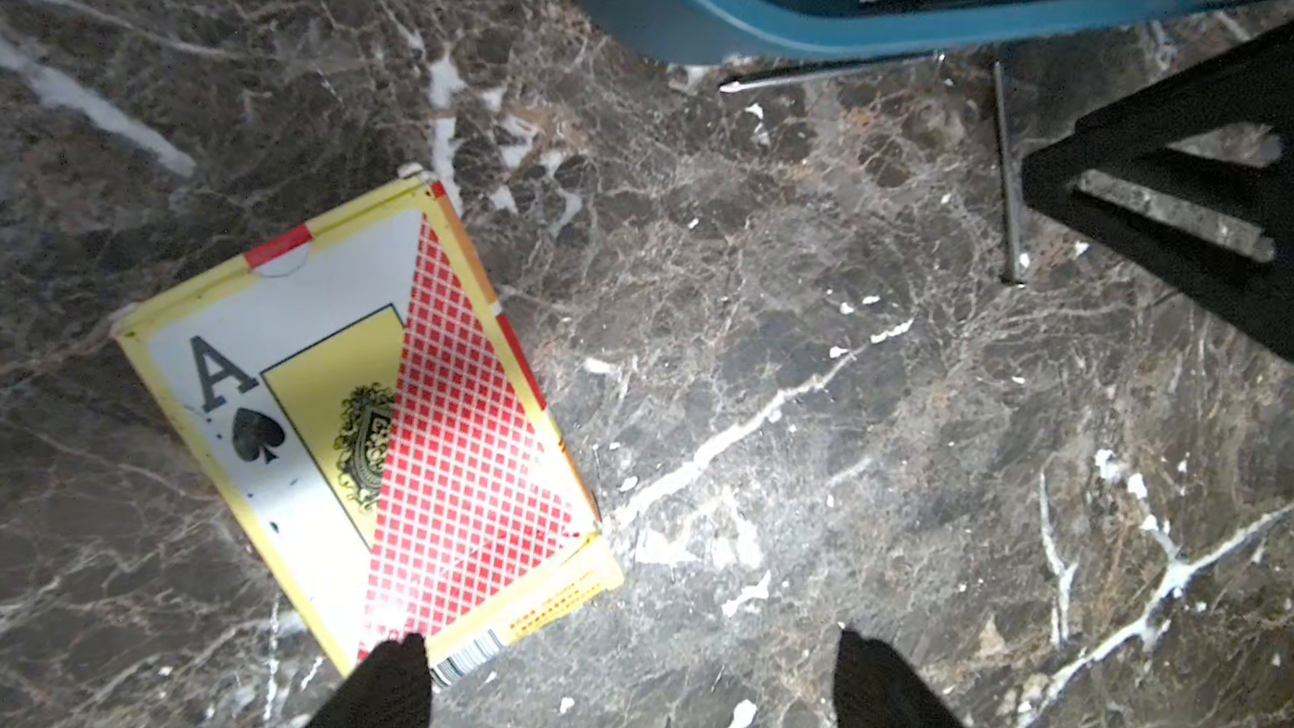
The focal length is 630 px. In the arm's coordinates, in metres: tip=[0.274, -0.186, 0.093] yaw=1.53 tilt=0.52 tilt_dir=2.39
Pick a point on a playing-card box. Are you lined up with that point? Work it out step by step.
Playing-card box: at (377, 427)
Where the gripper would land: (549, 517)
Offset right in the picture ≈ -0.037 m
Offset up in the picture ≈ 0.024 m
Picture right, in the arm's axes = (cos(yaw), sin(yaw)) = (cos(1.53), sin(1.53)) = (0.041, 0.999)
Picture up, in the arm's axes = (-sin(yaw), cos(yaw)) = (-0.999, 0.041)
Move = offset right · picture right + offset up · picture up = -0.037 · (0.041, 0.999) + 0.024 · (-0.999, 0.041) = (-0.025, -0.036) m
New position = tip + move = (0.274, -0.186) + (-0.025, -0.036) = (0.249, -0.222) m
Distance to move = √((-0.025)² + (-0.036)²) = 0.044 m
Lined up (within 0.02 m)? 0.044 ≥ 0.02, so no
